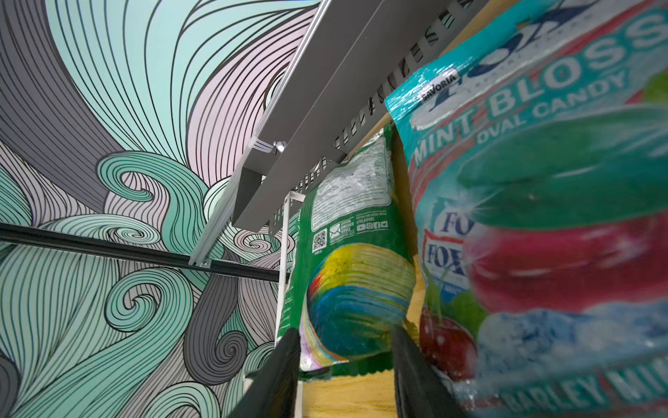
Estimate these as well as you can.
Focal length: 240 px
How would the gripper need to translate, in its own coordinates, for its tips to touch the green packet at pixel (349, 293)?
0.4 centimeters to the right / 0.2 centimeters up / 2.0 centimeters forward.
